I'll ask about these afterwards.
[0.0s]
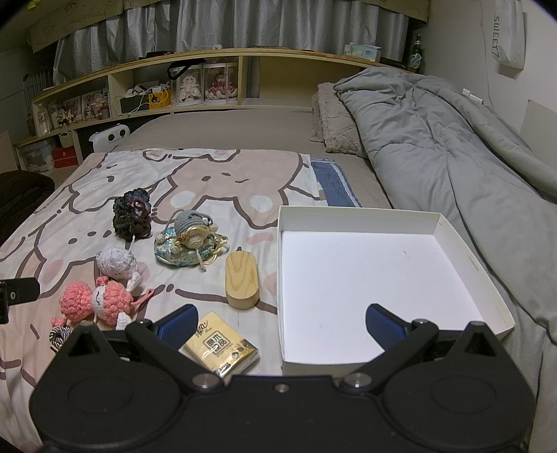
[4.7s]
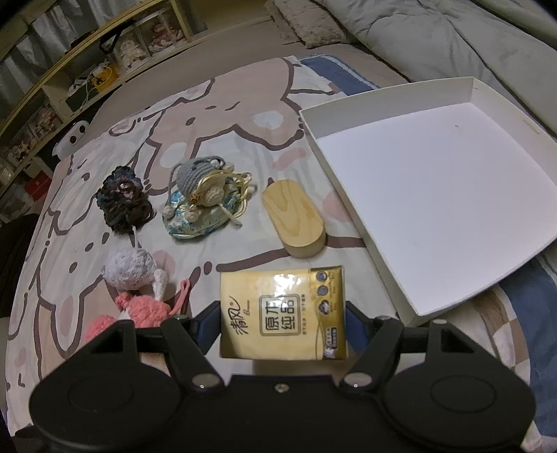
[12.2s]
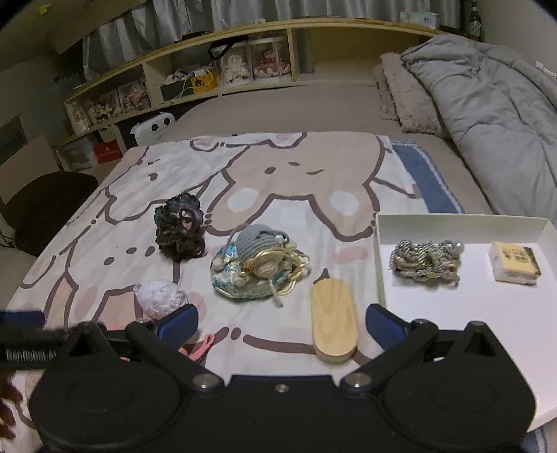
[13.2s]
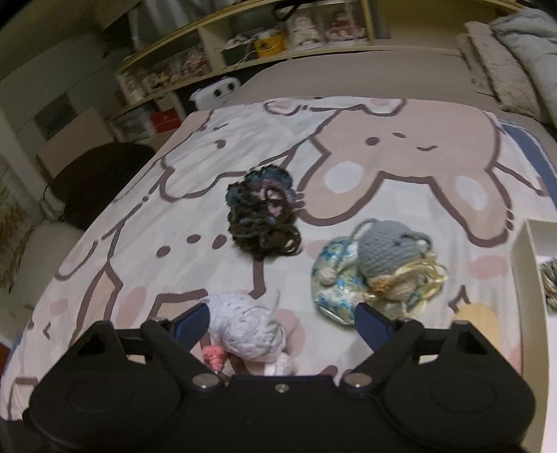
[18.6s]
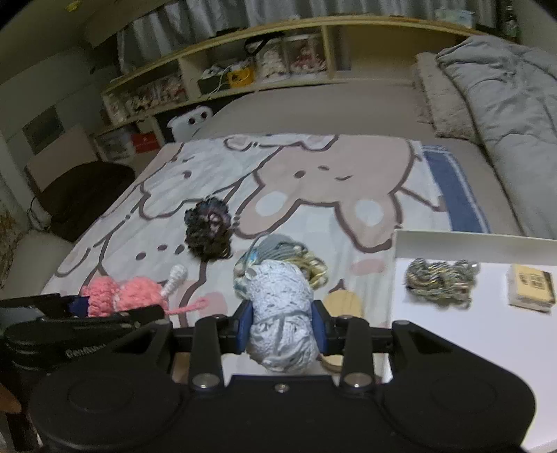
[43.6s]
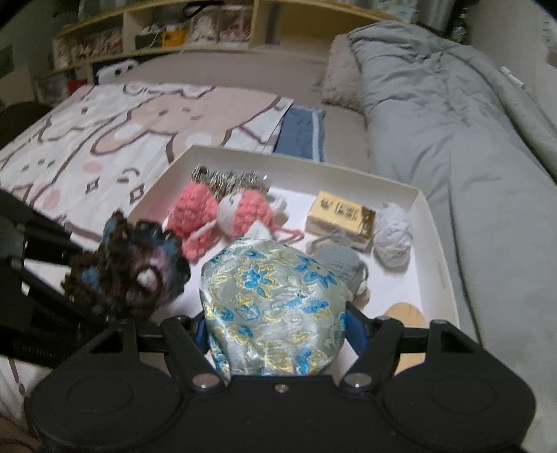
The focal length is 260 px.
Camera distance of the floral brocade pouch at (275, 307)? 11.3cm
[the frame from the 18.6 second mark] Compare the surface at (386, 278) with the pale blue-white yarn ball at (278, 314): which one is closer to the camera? The pale blue-white yarn ball at (278, 314)
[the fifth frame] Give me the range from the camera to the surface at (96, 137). 142.7cm
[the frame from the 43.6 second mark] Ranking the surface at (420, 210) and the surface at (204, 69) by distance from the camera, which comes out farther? The surface at (204, 69)
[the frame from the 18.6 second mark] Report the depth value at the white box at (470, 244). 27.2cm
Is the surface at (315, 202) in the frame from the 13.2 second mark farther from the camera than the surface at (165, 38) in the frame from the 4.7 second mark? No
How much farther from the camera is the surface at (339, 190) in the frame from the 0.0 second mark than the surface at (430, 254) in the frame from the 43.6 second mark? 31.9cm
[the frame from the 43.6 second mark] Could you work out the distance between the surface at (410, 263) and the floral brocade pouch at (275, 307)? 23.0cm
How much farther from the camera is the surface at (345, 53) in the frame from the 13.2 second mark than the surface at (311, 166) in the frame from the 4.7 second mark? 49.1cm
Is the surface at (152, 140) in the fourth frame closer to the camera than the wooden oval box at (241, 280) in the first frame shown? No
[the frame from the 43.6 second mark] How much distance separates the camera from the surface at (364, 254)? 28.3cm
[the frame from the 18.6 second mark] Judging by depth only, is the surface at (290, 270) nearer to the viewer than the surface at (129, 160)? Yes
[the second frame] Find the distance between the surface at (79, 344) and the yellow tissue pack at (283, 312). 29.2cm
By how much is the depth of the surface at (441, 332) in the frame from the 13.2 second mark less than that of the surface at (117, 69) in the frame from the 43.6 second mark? 76.6cm
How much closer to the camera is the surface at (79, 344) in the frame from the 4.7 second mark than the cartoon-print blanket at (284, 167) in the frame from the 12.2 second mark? 26.2cm
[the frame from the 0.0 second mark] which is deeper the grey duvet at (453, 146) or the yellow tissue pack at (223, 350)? The grey duvet
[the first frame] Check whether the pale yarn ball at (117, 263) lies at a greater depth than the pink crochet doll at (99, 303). Yes
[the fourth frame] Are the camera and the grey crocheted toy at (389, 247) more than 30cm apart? No
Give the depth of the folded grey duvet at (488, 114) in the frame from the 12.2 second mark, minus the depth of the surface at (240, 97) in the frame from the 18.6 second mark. -70.2cm
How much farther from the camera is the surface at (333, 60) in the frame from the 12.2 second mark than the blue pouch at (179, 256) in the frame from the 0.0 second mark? 68.0cm
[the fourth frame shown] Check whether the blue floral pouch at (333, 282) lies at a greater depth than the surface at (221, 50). No
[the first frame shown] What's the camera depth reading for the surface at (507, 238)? 30.3cm
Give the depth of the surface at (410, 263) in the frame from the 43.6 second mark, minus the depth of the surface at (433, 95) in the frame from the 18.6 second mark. -30.3cm
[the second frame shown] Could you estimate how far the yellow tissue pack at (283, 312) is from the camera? 12.6cm
